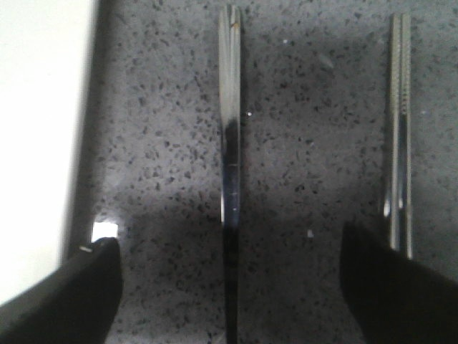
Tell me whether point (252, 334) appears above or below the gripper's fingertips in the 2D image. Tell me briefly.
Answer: In the 2D image, point (252, 334) is below the gripper's fingertips.
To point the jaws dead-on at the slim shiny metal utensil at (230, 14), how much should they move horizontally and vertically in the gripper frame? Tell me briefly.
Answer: Shift 0.002m to the left and 0.077m up.
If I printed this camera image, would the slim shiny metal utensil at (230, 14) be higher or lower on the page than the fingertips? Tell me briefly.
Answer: In the camera image, the slim shiny metal utensil at (230, 14) appears higher than the fingertips.
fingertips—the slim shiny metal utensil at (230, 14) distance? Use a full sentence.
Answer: The slim shiny metal utensil at (230, 14) is located 0.093m from the end effector's fingertips.
